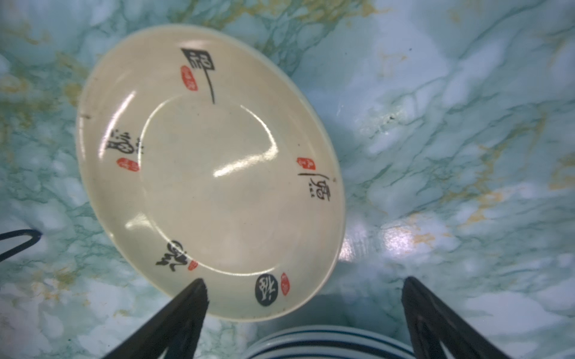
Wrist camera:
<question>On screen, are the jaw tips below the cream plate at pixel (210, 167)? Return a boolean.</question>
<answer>true</answer>
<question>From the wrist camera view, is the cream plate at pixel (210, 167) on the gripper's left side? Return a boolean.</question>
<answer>true</answer>
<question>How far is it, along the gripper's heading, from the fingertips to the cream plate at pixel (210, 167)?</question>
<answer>approximately 4.9 cm</answer>
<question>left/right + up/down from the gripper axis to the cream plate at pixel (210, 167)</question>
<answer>left by 5.5 cm; up by 3.6 cm</answer>
